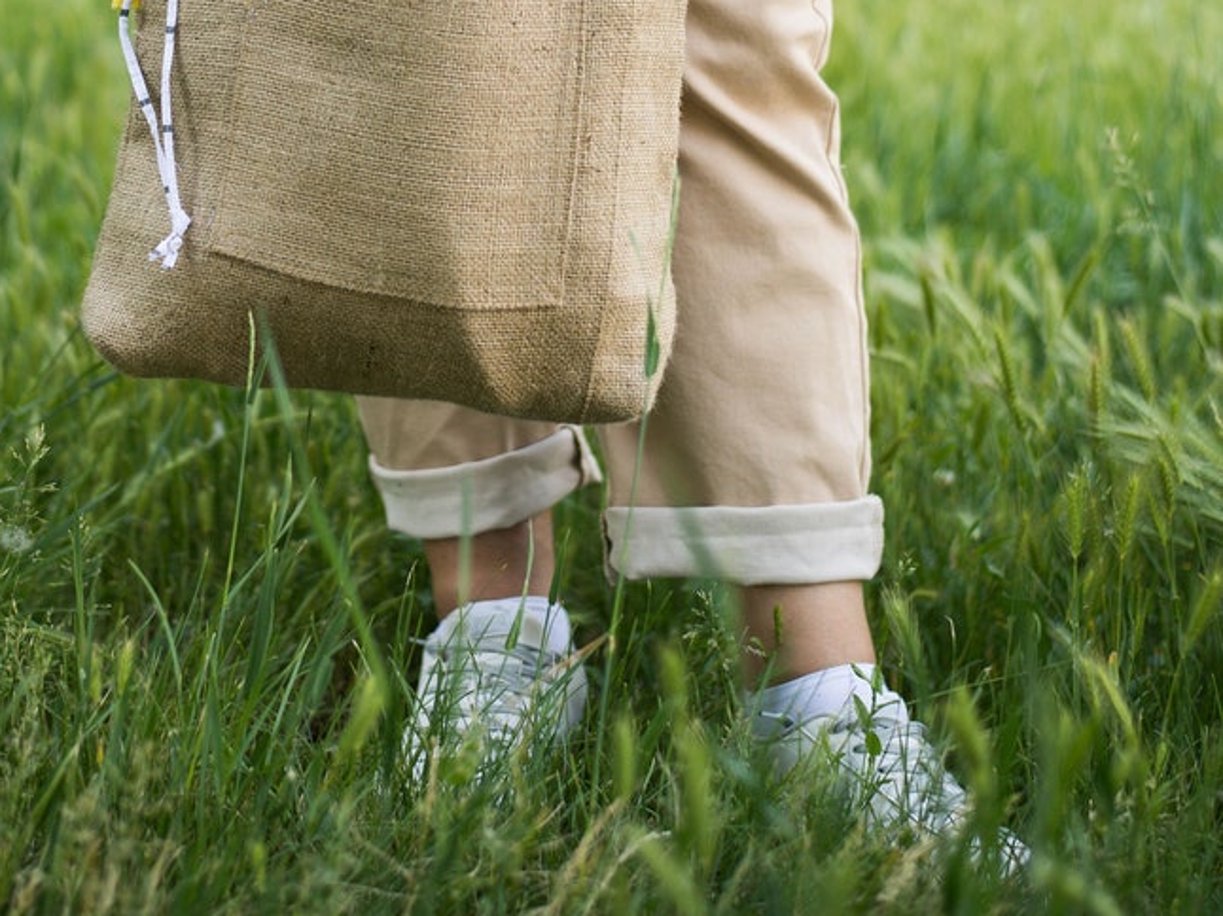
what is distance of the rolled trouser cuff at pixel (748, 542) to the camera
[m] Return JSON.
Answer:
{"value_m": 1.79}
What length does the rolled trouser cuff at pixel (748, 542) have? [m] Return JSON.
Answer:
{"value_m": 0.18}
